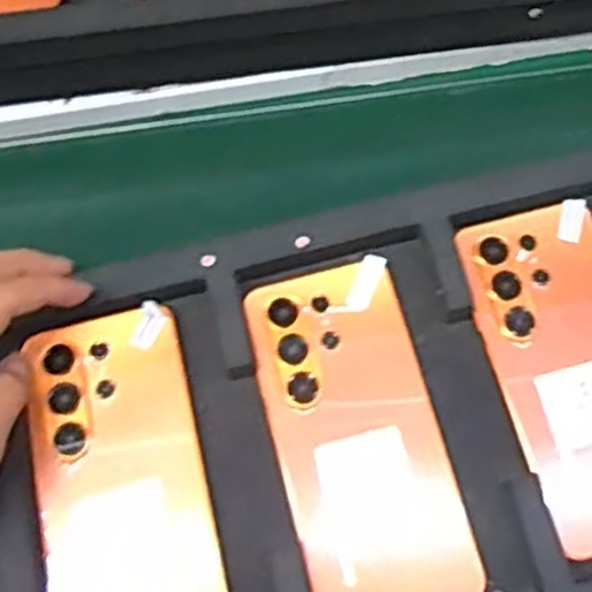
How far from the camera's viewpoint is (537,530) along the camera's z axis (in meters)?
0.391

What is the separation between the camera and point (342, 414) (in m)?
0.417

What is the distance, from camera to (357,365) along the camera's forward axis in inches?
16.66

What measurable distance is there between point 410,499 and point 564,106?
0.257m

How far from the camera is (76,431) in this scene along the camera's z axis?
42.2 cm

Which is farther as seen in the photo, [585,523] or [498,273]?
[498,273]

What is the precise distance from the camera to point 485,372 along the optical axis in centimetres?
42.4

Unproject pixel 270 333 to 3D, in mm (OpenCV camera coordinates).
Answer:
(-13, 18, 431)

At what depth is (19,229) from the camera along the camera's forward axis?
19.65 inches

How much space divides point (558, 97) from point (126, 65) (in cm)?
25.8

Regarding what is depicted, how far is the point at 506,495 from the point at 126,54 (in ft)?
1.004

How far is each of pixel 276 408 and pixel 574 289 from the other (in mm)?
165

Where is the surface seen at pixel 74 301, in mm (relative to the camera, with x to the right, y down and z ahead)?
(-105, 2, 407)

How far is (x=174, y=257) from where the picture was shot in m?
0.434

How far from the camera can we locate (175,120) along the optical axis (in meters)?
0.495

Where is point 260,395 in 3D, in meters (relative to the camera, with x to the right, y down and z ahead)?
(-0.017, 0.049, 0.422)

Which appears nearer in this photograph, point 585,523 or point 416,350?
point 585,523

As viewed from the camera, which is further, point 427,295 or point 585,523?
point 427,295

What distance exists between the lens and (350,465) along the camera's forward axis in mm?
412

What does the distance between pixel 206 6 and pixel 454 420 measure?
0.254m

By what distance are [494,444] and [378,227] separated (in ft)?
0.405
